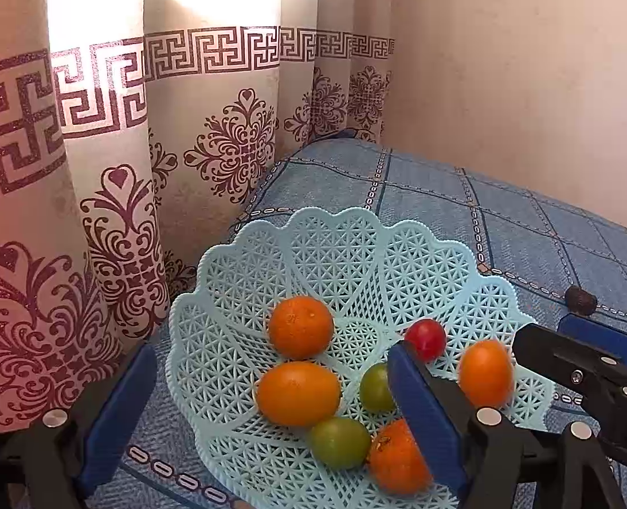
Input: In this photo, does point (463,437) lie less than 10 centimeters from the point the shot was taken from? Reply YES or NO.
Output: YES
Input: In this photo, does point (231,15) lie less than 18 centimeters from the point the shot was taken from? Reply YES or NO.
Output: NO
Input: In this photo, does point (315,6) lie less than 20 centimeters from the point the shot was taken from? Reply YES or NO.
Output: NO
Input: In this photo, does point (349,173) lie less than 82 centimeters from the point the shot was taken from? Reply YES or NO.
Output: YES
